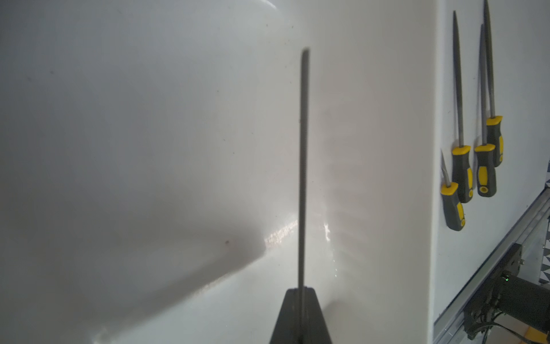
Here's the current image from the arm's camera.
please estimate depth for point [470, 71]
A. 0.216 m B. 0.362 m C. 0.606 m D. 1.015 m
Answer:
A
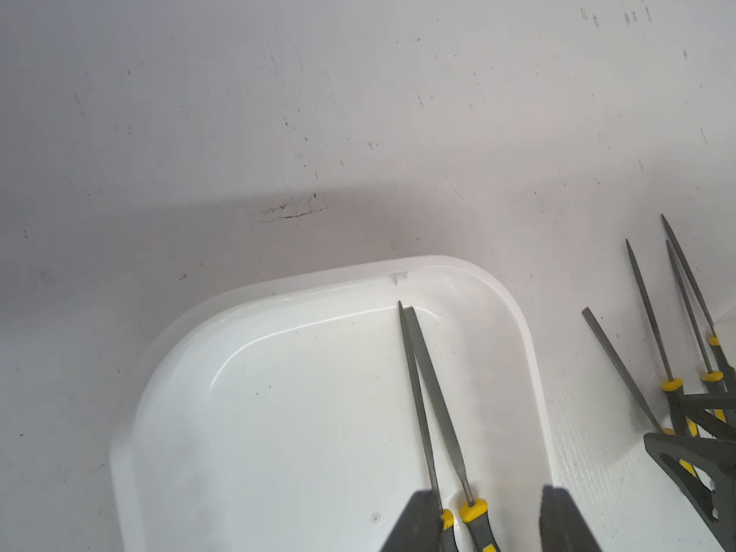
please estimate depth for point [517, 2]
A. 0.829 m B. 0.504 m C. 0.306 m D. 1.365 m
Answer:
C
